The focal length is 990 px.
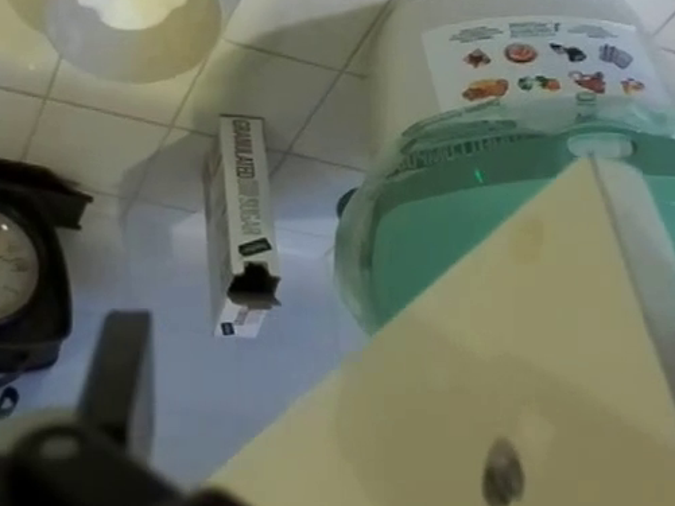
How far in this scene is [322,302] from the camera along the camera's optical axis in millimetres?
1019

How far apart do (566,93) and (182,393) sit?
435 mm

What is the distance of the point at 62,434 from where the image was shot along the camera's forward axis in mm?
114

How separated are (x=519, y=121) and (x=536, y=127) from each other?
0.013 metres

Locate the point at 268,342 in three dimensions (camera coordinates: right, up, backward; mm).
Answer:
(-68, -88, -965)

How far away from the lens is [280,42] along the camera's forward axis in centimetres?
78.8

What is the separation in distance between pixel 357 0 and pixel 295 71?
87mm

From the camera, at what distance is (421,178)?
632mm

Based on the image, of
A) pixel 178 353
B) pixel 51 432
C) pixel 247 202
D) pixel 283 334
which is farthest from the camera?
pixel 283 334

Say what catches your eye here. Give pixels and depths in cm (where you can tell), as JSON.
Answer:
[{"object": "bowl", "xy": [179, 45], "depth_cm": 72.6}, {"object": "cream cabinet door", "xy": [449, 450]}, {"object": "sugar box", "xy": [240, 221], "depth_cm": 79.1}, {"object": "green-lidded container", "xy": [449, 222], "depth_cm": 63.3}]

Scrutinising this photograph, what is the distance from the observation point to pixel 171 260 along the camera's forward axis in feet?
3.164

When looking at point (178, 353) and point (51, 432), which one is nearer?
point (51, 432)

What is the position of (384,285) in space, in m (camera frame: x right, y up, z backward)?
(0.031, -0.022, -0.670)

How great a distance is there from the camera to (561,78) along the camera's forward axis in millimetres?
684

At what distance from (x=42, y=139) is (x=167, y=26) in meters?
0.200

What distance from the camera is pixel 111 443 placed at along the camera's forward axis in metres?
0.115

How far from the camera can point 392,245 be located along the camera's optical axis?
649 millimetres
